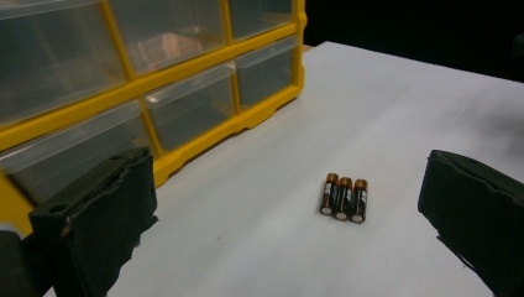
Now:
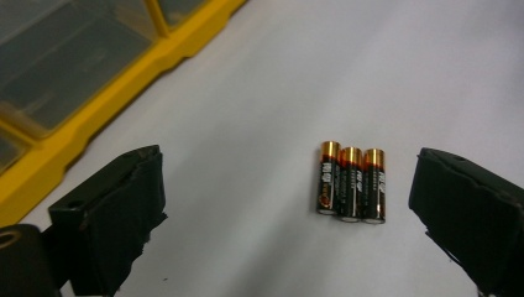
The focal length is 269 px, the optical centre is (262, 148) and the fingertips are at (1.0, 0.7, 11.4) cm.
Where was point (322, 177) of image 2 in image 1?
[325, 191]
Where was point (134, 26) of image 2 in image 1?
[220, 108]
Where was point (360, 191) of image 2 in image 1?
[349, 200]
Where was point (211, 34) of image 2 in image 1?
[264, 118]
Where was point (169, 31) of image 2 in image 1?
[241, 112]
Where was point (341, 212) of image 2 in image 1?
[336, 210]
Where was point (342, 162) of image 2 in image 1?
[339, 185]
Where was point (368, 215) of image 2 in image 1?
[354, 213]
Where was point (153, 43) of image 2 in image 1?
[230, 117]
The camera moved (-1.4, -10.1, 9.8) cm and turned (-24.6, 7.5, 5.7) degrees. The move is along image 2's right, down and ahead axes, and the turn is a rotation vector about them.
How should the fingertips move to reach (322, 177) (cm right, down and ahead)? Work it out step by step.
Match in image 1: (325, 191)
Lens distortion: small
Without the rotation = (325, 191) rotated by (24.6, -7.5, -5.7) degrees = (288, 69)
Parallax in y = 69 - 177 = -108 px
Pixels from centre = 69 - 148 = -79 px
Depth = (focal length * move down - pixels from centre * move ahead) / parallax = (269 * (-10.1) - (-79) * 9.8) / (-108) = (-2716.9 - (-774.2)) / (-108) = -1942.7 / (-108) = 18.0 cm
Right of the camera = (x - centre x) * depth / focal length = (322 - 262) * 18.0 / 269 = 4.0 cm
Down from the camera = (y - centre y) * depth / focal length = (177 - 148) * 18.0 / 269 = 1.9 cm
Offset = (right, down, depth) - fingertips = (4.0, 1.9, 18.0) - (1.0, 0.7, 11.4) = (3.0, 1.2, 6.6) cm
Between the fingers? no
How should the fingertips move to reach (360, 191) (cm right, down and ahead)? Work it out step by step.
Match in image 1: (349, 200)
Lens distortion: small
Without the rotation = (349, 200) rotated by (24.6, -7.5, -5.7) degrees = (311, 76)
Parallax in y = 76 - 191 = -115 px
Pixels from centre = 76 - 148 = -72 px
Depth = (focal length * move down - pixels from centre * move ahead) / parallax = (269 * (-10.1) - (-72) * 9.8) / (-115) = (-2716.9 - (-705.6)) / (-115) = -2011.3 / (-115) = 17.5 cm
Right of the camera = (x - centre x) * depth / focal length = (360 - 262) * 17.5 / 269 = 6.4 cm
Down from the camera = (y - centre y) * depth / focal length = (191 - 148) * 17.5 / 269 = 2.8 cm
Offset = (right, down, depth) - fingertips = (6.4, 2.8, 17.5) - (1.0, 0.7, 11.4) = (5.4, 2.1, 6.1) cm
Between the fingers? no
